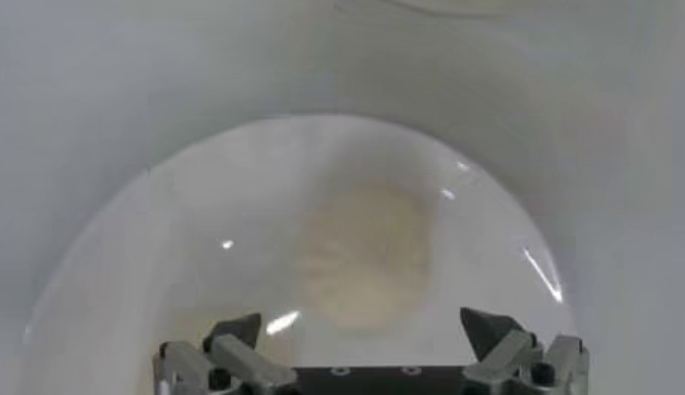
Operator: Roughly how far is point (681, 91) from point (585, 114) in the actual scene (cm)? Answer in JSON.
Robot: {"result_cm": 8.4}
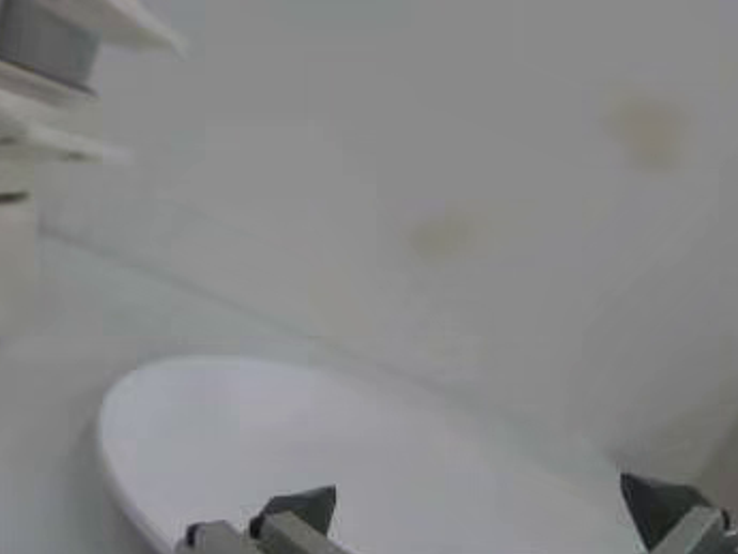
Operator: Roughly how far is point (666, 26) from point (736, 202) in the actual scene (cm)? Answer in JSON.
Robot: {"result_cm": 18.8}
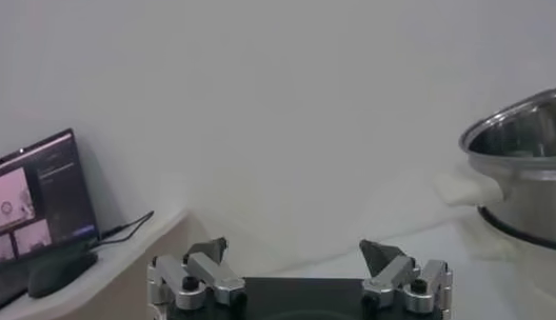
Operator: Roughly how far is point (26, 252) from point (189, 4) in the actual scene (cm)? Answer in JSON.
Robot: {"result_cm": 64.6}
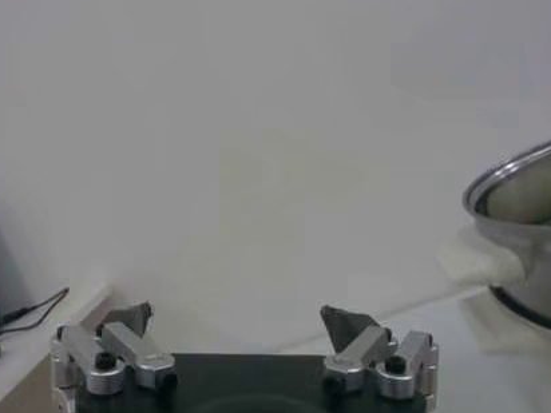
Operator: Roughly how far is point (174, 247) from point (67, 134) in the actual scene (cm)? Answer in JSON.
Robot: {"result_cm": 25.6}
